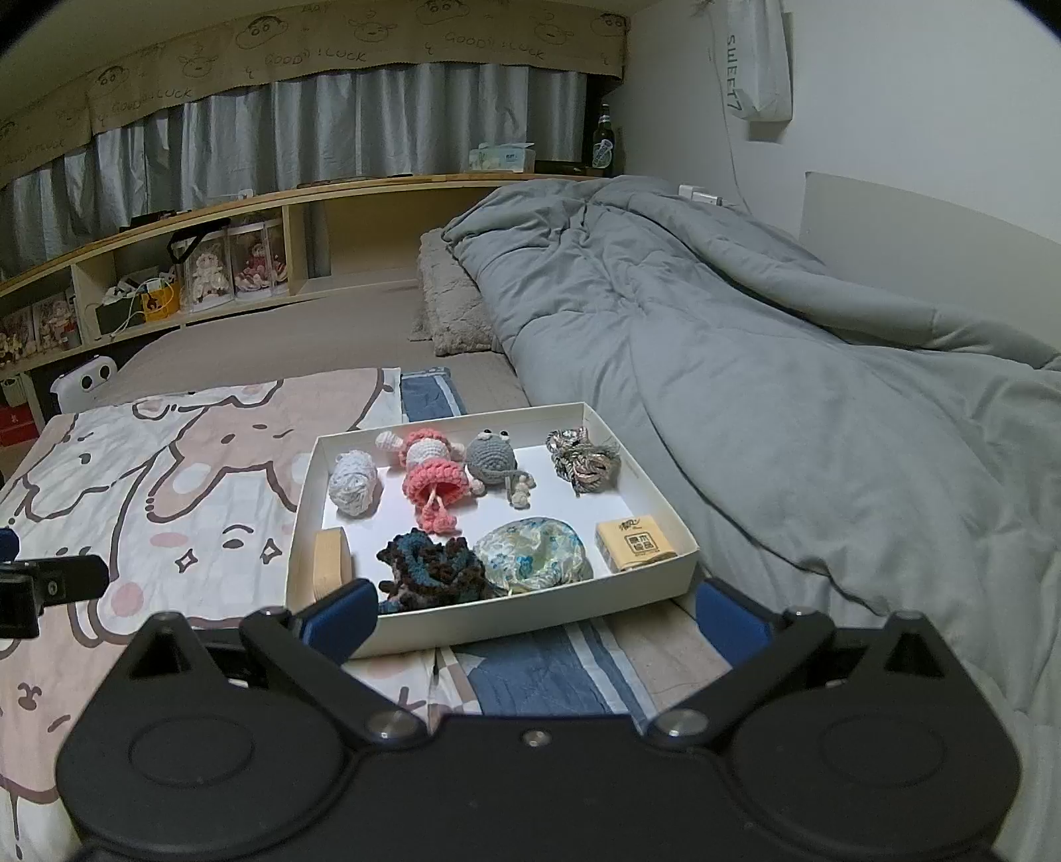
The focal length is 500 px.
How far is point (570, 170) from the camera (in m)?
1.262
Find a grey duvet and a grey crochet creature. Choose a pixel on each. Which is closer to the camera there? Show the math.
Grey duvet: at (856, 450), depth ≈ 33.7 cm
Grey crochet creature: at (491, 459), depth ≈ 49.2 cm
Depths: 33.7 < 49.2
Answer: grey duvet
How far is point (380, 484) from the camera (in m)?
0.515
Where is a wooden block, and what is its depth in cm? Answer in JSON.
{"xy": [333, 567], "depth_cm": 35.0}
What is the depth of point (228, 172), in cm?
111.5
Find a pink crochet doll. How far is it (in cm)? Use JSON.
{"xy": [436, 480], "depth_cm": 45.7}
